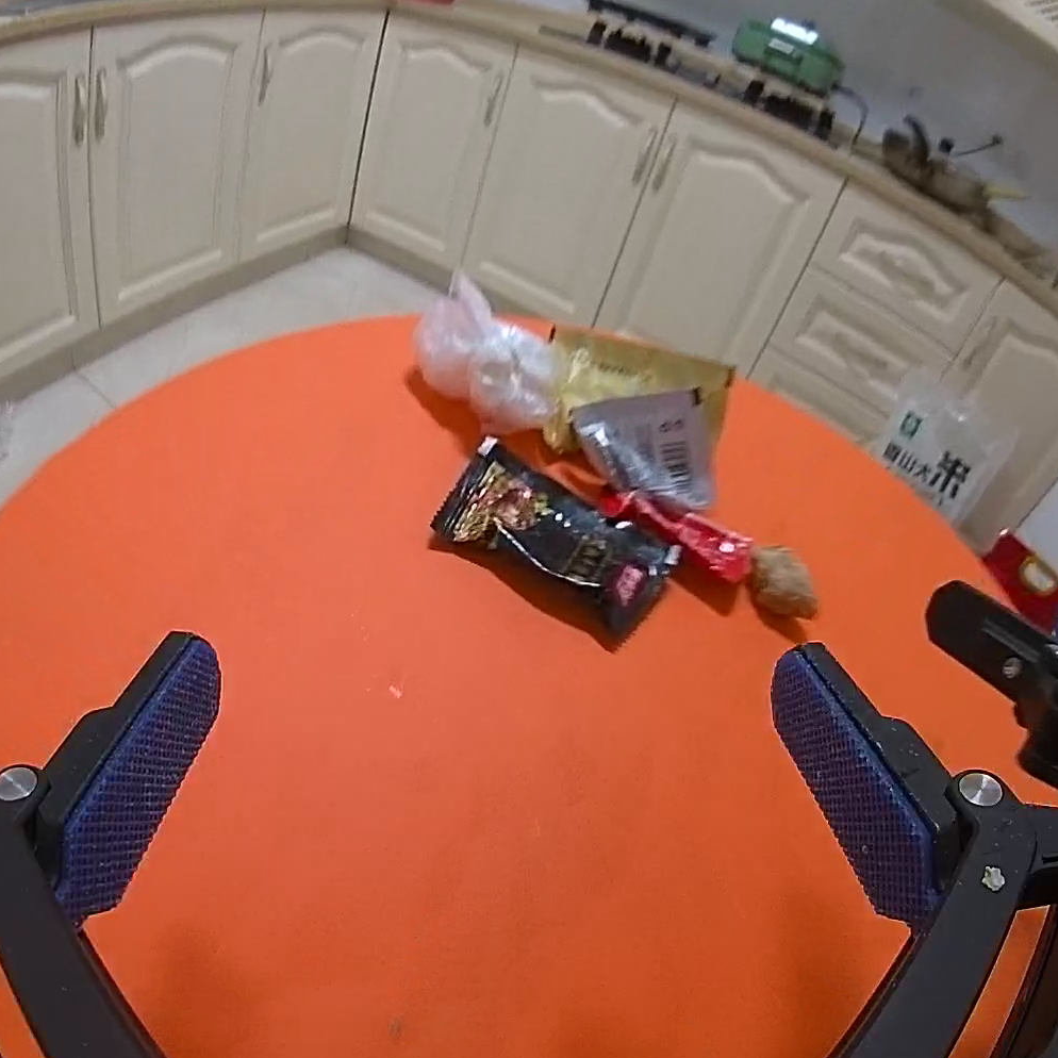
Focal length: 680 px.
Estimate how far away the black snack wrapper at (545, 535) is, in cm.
31.7
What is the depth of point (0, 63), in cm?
79.4
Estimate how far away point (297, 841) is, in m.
0.192
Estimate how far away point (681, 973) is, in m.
0.179
